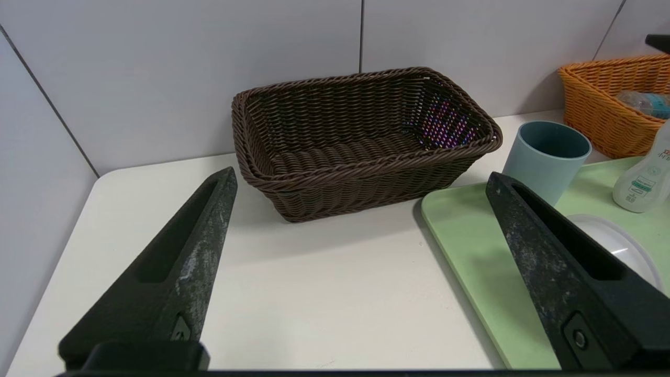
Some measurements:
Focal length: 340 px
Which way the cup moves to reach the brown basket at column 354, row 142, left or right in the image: left.
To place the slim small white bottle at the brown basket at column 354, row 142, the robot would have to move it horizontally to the left in the image.
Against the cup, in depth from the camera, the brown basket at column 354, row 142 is farther.
